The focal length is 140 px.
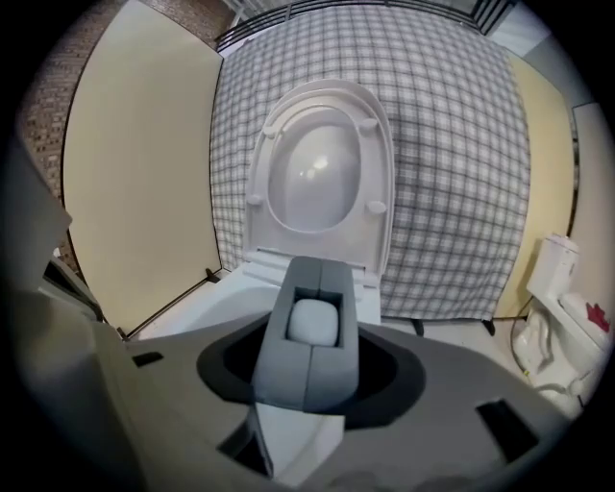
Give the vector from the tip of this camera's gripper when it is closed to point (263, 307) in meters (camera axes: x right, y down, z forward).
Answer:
(-0.107, 0.106, 0.233)

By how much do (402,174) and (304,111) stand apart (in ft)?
1.31

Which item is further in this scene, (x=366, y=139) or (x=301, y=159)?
(x=301, y=159)

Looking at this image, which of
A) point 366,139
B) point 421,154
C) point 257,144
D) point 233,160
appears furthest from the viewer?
point 233,160

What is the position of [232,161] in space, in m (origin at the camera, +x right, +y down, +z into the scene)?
(-0.448, -0.477, 0.722)

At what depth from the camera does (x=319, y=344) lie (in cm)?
6.3

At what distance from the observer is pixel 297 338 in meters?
0.06

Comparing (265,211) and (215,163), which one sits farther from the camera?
(215,163)

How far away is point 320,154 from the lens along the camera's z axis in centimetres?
35.0

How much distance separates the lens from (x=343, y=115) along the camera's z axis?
28.0 cm

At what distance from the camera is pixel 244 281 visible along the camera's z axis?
331mm

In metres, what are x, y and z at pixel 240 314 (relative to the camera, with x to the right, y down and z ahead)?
(-0.163, 0.169, 0.306)

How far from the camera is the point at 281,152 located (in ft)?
1.16

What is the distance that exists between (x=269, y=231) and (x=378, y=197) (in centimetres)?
27.5

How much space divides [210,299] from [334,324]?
0.979 ft

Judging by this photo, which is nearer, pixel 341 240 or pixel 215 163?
pixel 341 240

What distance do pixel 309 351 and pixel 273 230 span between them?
1.105 ft

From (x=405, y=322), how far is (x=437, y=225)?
0.54 metres

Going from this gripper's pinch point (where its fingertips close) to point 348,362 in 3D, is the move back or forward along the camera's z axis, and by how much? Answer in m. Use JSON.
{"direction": "back", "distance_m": 0.050}

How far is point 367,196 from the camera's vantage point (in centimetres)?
28.4

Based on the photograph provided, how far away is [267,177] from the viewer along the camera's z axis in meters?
0.34

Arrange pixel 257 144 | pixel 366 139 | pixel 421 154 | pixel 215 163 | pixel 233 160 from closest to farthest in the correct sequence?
pixel 366 139 < pixel 257 144 < pixel 421 154 < pixel 233 160 < pixel 215 163

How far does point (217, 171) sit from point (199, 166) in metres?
0.14

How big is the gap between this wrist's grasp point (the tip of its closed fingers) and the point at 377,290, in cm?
26.0

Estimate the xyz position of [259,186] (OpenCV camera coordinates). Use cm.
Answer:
(-12.9, -15.0, 35.6)

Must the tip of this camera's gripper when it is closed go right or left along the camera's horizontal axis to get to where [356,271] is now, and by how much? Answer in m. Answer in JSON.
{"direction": "right", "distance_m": 0.116}

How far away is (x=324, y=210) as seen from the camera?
0.37 meters
